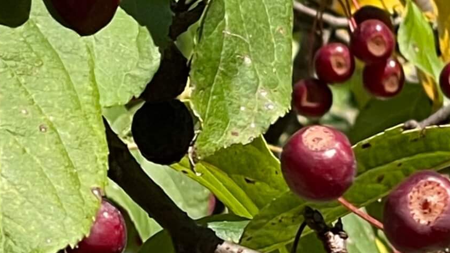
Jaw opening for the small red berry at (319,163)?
1.3 cm.
